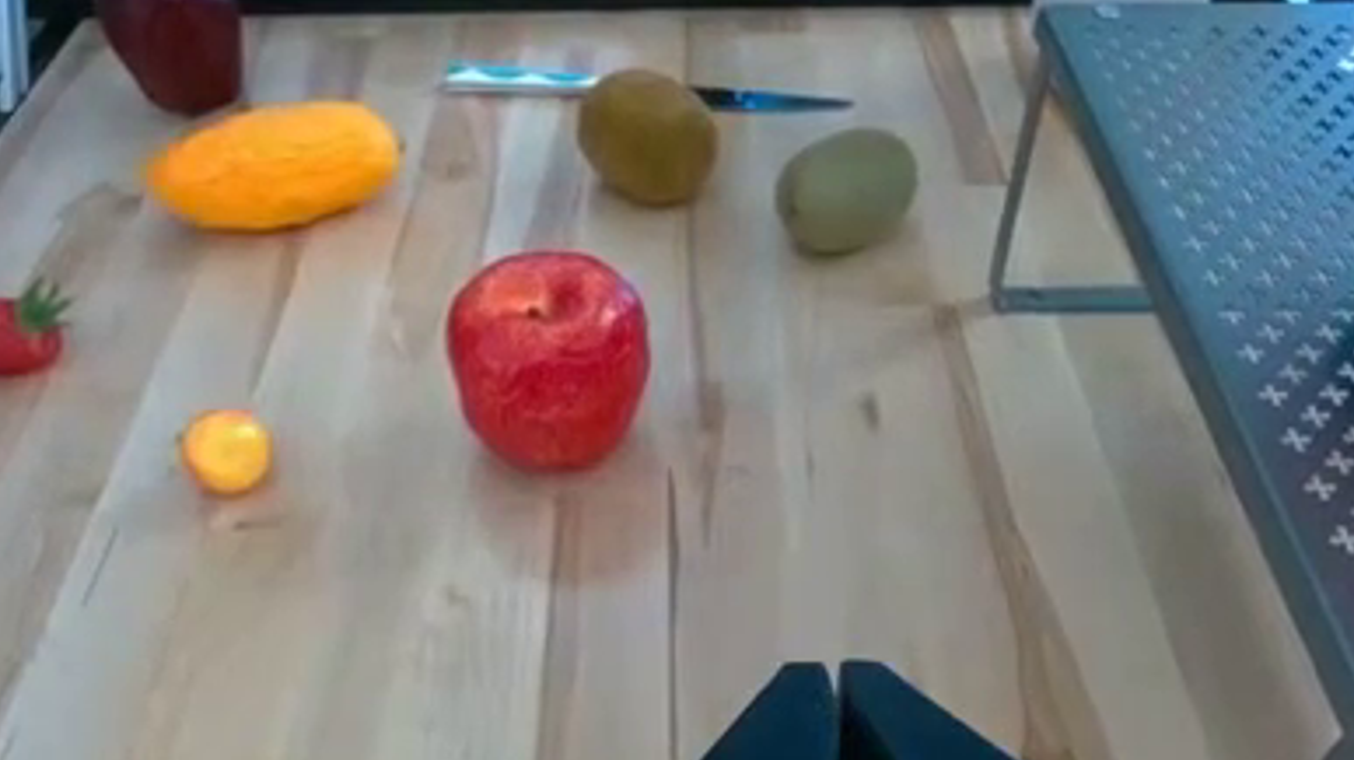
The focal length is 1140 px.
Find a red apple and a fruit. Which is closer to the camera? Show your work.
Red apple: pixel (551, 313), depth ≈ 40.8 cm
Fruit: pixel (292, 162), depth ≈ 52.8 cm
Comparison: 40.8 < 52.8
Answer: red apple
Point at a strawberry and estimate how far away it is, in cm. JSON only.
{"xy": [22, 323], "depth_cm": 47.7}
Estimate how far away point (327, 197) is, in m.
0.540
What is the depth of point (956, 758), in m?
0.082
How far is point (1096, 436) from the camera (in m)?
0.466
